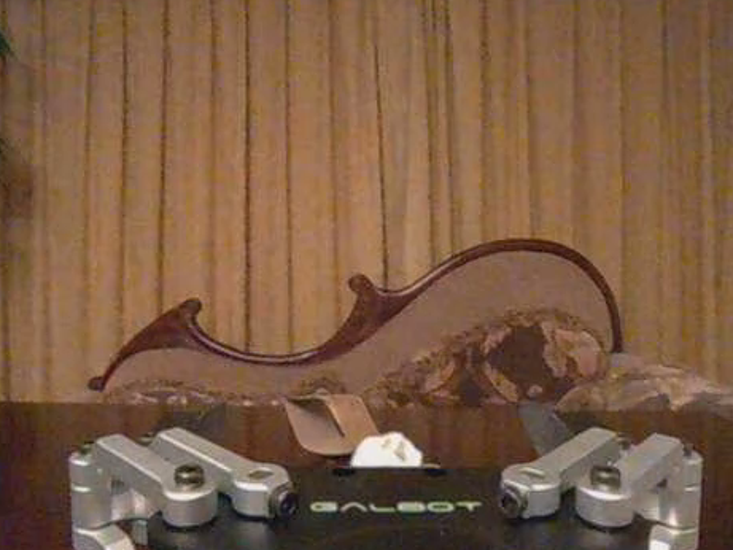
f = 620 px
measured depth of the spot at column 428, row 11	2.5m
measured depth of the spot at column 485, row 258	2.0m
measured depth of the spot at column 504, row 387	1.7m
